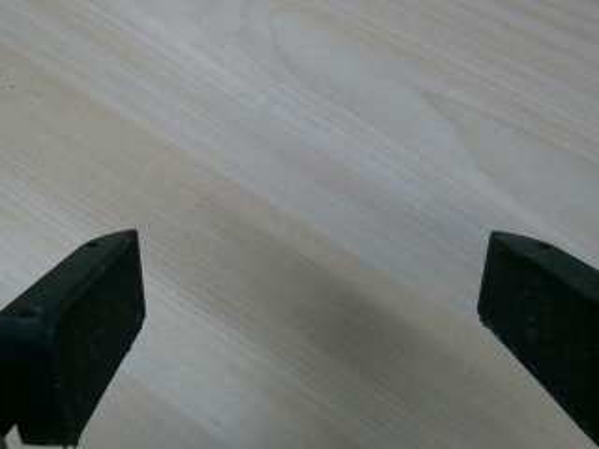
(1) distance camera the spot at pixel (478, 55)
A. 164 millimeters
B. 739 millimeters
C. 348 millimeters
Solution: A.
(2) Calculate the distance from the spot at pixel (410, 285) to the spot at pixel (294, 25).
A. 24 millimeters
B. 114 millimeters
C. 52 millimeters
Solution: B.
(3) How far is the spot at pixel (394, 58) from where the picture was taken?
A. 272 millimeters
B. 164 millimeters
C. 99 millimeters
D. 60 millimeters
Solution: B.
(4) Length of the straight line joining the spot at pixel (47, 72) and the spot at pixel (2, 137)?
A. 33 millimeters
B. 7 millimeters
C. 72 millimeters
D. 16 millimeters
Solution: A.
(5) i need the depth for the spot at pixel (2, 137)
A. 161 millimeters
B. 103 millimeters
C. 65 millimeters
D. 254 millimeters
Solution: A.
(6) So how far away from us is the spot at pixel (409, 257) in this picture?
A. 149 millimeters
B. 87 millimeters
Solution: A.
